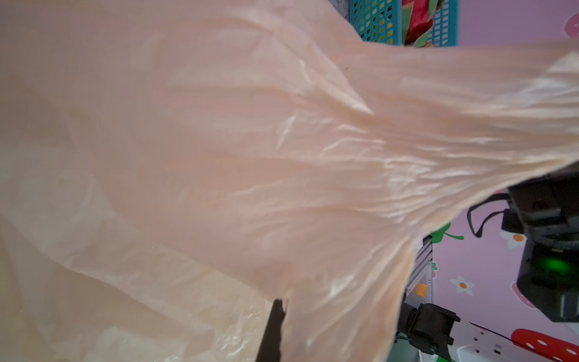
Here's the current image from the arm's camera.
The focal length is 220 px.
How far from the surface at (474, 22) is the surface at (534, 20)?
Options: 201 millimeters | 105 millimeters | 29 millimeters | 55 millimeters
105 millimeters
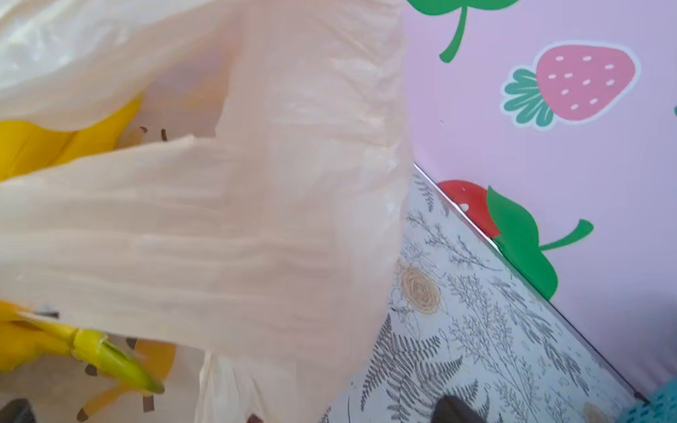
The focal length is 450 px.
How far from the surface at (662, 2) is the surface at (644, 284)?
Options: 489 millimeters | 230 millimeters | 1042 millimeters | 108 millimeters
230 millimeters
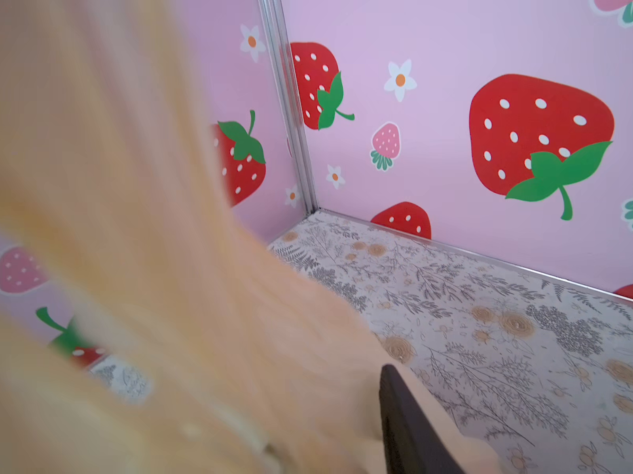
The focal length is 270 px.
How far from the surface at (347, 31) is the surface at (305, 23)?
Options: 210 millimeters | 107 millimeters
107 millimeters
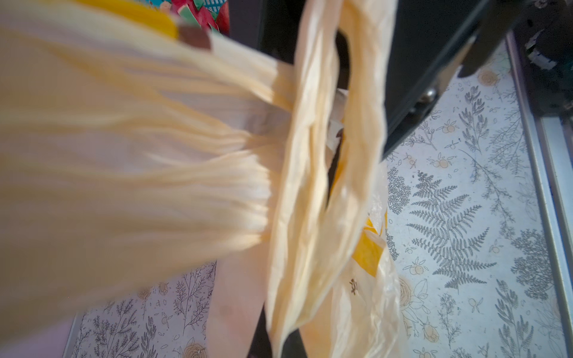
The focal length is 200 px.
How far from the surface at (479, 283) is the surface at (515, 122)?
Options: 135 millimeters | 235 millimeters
235 millimeters
